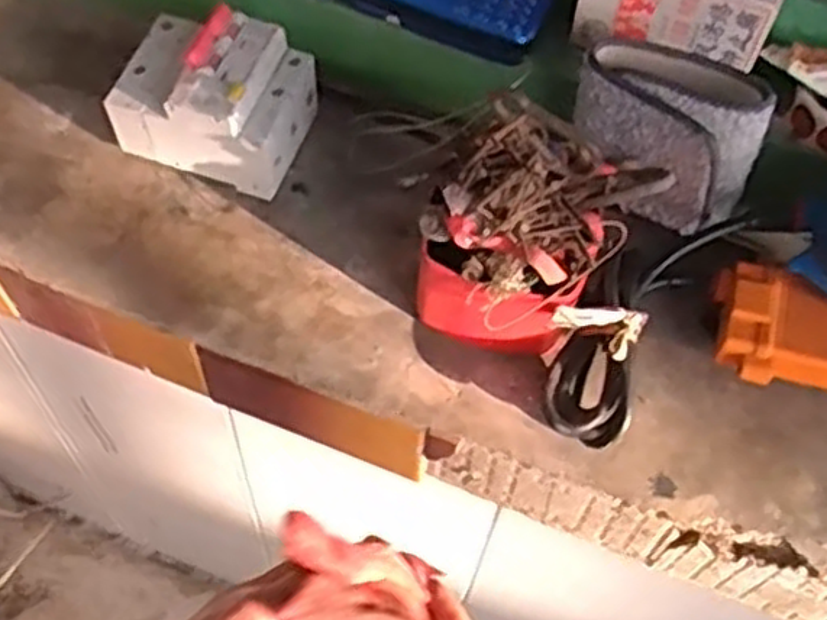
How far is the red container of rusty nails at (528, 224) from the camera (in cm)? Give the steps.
Edges: (563, 121), (439, 333)
True span ≈ 13.5 cm
Apparent span = √((563 − 439)² + (333 − 121)²) = 246 px
Focal length ≈ 930 px
Depth = focal length × true span ÷ apparent span = 930 × 13.5 ÷ 246 = 51.0 cm
